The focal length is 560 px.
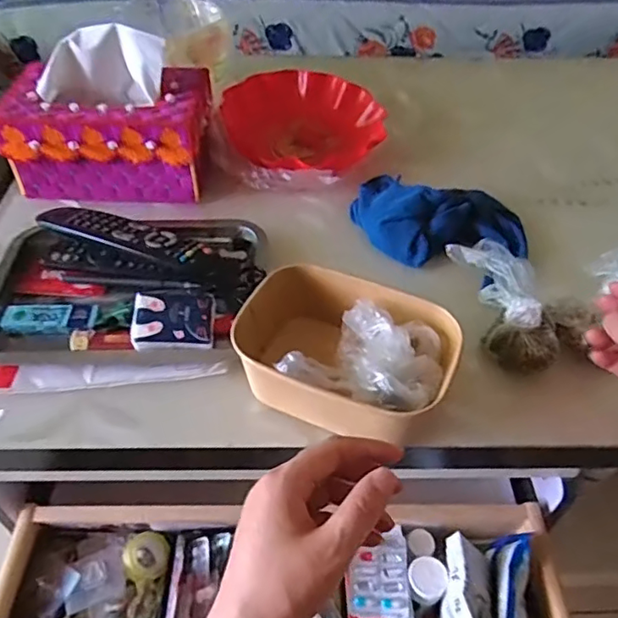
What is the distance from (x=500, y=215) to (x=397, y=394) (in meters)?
0.30

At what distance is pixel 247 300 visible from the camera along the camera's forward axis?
17.75 inches

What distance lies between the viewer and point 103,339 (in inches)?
19.26

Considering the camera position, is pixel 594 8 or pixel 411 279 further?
pixel 594 8

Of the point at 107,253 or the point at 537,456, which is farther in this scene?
the point at 107,253

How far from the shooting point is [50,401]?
458mm

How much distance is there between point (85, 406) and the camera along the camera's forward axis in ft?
1.50

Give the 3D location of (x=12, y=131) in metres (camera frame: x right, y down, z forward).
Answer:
(-0.305, -0.183, 0.579)

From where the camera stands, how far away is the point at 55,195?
0.64 meters

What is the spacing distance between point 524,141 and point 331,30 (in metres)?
0.66

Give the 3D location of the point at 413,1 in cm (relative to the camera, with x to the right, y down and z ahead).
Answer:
(22.2, -65.2, 119.2)

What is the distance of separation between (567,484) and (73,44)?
2.271 feet

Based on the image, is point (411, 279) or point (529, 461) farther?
point (411, 279)

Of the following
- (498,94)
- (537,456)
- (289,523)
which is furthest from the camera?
(498,94)

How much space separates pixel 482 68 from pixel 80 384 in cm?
75.0

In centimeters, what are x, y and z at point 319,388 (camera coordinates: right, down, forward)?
(0.8, 5.6, 40.0)

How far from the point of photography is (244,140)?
2.340ft

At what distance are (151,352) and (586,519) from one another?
2.013 ft

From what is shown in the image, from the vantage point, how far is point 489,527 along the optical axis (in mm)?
600

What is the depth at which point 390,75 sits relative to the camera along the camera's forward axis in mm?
852

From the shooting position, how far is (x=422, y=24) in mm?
1190

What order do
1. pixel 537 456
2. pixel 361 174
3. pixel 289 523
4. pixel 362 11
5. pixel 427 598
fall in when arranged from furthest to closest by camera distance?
pixel 362 11
pixel 361 174
pixel 427 598
pixel 537 456
pixel 289 523

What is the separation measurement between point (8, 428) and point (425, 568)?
412 millimetres
